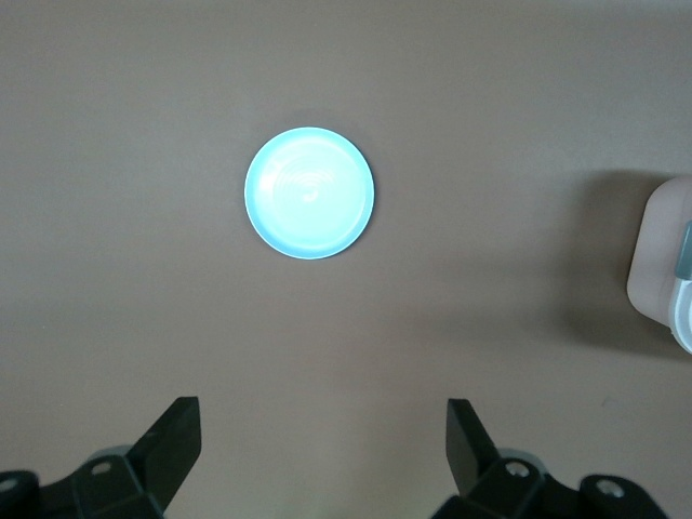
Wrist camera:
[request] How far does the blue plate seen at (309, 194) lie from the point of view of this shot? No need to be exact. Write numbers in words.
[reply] Twenty-four inches
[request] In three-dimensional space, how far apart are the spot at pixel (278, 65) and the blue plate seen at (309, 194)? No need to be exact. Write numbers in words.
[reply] Seven inches
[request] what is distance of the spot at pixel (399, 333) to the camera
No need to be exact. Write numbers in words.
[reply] Twenty-five inches
